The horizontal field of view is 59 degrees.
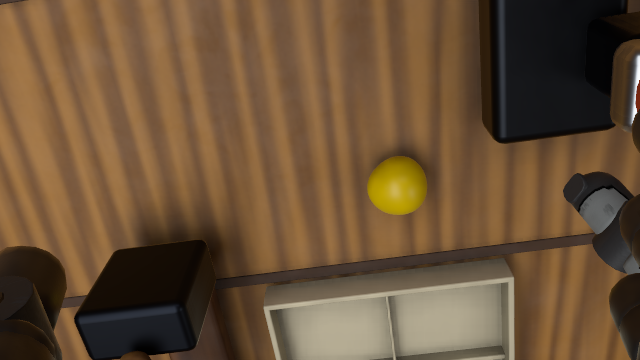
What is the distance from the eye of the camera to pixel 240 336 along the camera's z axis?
60.4 cm

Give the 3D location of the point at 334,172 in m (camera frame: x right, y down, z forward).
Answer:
(0.013, -0.007, 0.518)

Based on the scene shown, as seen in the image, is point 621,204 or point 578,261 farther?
point 578,261

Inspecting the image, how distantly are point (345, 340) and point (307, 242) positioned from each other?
123mm

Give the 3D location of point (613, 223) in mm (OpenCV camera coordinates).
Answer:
(105, 16, 201)

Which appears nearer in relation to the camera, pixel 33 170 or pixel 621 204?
pixel 621 204

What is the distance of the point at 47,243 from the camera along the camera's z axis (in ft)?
1.820

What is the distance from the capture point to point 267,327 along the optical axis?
1.962ft

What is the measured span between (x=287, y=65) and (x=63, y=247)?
29.0 centimetres

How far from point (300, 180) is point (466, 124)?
15.7 cm

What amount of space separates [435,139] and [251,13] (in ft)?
0.632

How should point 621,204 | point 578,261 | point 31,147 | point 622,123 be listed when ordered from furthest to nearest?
point 578,261 > point 31,147 > point 622,123 > point 621,204

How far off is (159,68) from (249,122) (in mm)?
88

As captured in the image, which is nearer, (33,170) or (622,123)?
(622,123)

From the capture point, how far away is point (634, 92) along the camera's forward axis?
12.81 inches

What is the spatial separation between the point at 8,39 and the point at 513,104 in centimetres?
41.4

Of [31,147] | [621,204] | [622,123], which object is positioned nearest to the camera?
[621,204]

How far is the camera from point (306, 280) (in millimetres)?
571

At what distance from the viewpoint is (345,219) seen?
0.540 meters

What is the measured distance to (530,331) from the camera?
597mm

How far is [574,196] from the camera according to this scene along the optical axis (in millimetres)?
215

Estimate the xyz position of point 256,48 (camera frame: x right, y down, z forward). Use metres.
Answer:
(-0.053, -0.109, 0.469)

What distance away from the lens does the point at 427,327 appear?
1.921 ft
